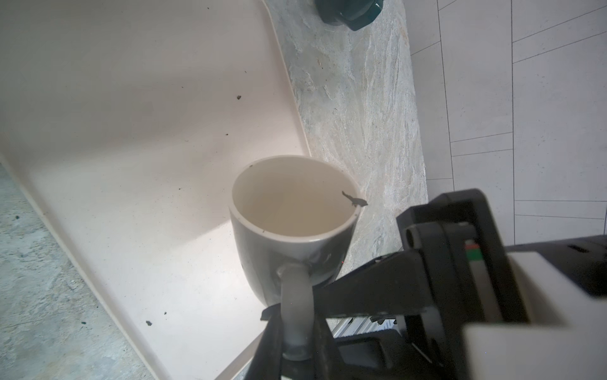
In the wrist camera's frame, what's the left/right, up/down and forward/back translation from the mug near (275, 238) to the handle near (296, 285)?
right: 1.0 cm, down: 1.9 cm and back: 0.4 cm
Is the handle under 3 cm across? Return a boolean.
true
